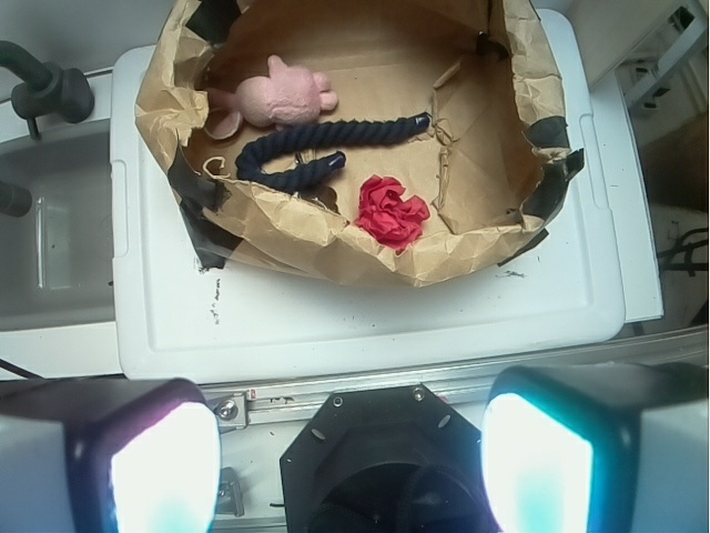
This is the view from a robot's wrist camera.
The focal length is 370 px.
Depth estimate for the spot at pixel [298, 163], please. Around 29cm.
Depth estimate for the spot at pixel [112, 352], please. Around 31cm.
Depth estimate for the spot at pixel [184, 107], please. Around 20cm.
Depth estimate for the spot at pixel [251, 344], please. Around 29cm.
